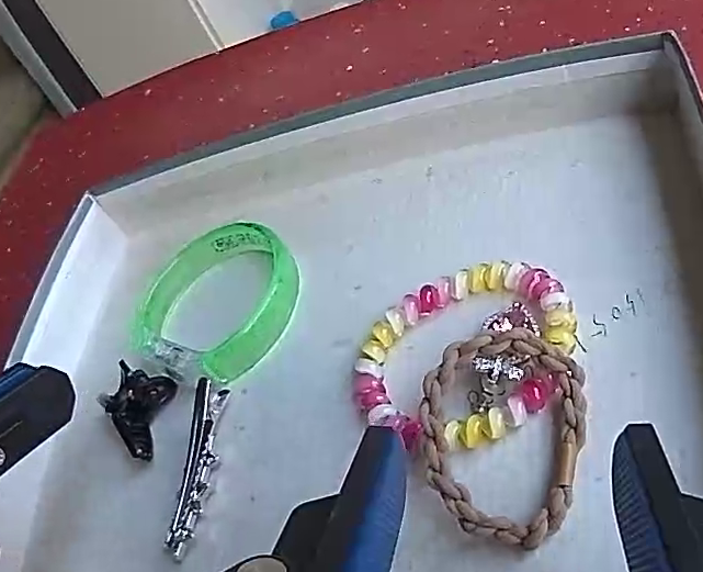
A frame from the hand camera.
Which sits further from the lens, the spot at (684, 556) or the spot at (587, 422)? the spot at (587, 422)
What's the depth of the spot at (286, 8) in this frame? No need to be exact. Say it as you would aloud. one thousand three hundred five millimetres
Tell which is farther away: the spot at (656, 494) or the spot at (340, 236). the spot at (340, 236)
I'm trying to figure out if the spot at (54, 183) or the spot at (648, 466) is closer to the camera. Which? the spot at (648, 466)
Roughly how far is the spot at (340, 236) from the spot at (648, 466) in the actual scene? No need to be exact. Say it as you would aloud. one hundred ninety-two millimetres
